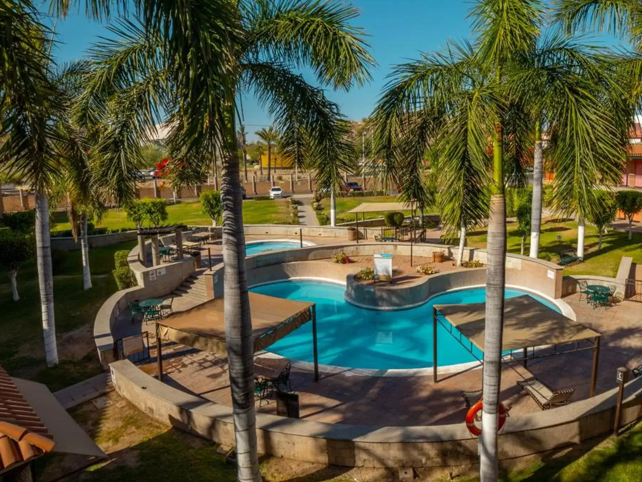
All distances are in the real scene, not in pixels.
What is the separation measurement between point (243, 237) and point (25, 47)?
3.80 meters

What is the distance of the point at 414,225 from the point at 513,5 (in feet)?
72.4

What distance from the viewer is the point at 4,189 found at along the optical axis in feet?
212

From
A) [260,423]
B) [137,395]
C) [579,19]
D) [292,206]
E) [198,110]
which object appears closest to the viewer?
[198,110]

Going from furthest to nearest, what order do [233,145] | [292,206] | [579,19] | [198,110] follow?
[292,206] > [579,19] > [233,145] > [198,110]

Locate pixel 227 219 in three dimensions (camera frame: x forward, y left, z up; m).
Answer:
(7.17, 1.36, 0.35)

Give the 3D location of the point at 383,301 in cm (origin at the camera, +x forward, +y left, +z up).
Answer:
(1910, -266, -245)

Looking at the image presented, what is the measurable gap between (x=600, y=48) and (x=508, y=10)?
1.60 meters

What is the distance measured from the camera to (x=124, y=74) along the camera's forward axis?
828 centimetres

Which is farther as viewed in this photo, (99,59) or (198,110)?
(99,59)

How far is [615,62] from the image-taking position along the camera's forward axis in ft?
22.4

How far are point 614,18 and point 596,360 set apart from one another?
6866 mm

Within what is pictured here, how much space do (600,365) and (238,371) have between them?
32.9ft

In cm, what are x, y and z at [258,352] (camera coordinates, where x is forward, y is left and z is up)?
(1159, 142, -263)

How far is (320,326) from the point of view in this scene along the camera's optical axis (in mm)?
17894

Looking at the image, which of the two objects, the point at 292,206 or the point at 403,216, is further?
the point at 292,206

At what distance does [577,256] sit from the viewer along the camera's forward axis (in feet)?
74.7

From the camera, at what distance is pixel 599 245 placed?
24214mm

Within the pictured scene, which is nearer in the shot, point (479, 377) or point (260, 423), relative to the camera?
point (260, 423)

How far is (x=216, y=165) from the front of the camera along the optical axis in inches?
247

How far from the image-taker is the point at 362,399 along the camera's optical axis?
1142 centimetres

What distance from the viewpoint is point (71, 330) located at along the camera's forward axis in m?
16.7

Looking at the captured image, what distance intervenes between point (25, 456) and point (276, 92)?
19.5ft
